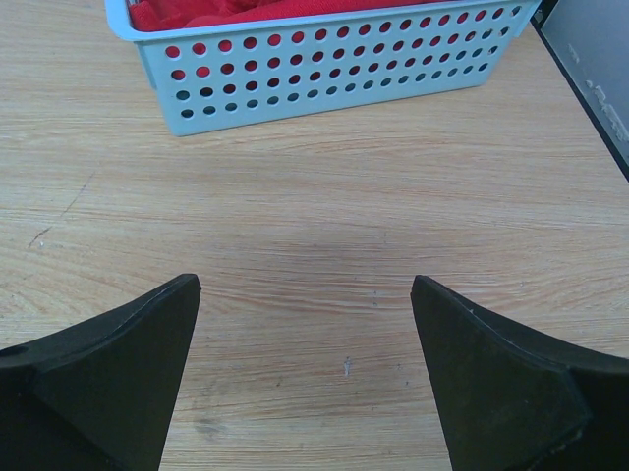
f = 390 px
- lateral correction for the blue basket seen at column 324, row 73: right
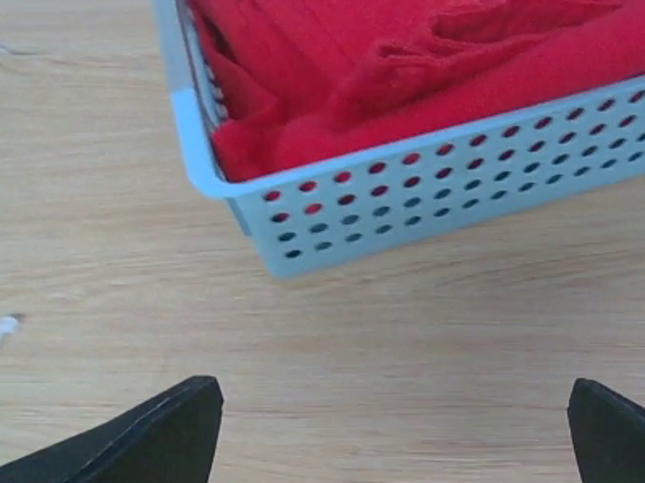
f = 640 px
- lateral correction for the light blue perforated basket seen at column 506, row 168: right
